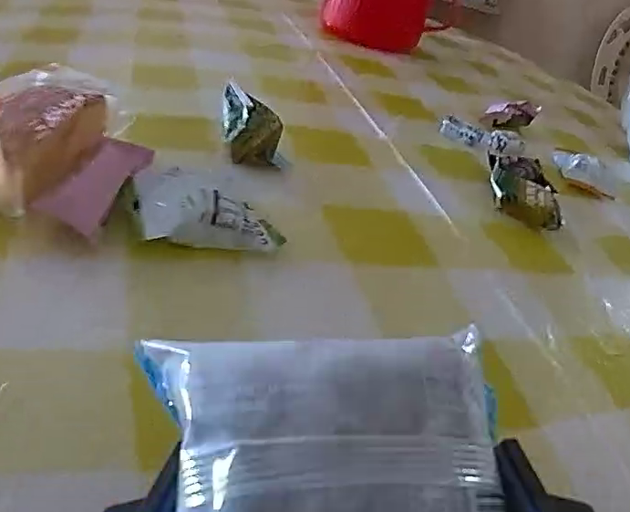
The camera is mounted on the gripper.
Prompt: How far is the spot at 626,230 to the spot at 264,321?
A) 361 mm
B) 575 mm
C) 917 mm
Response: A

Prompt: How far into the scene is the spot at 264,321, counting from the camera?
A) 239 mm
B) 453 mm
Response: A

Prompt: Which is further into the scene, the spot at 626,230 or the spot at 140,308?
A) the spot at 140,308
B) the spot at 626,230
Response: B

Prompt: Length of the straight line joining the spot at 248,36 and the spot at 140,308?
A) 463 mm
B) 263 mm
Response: A

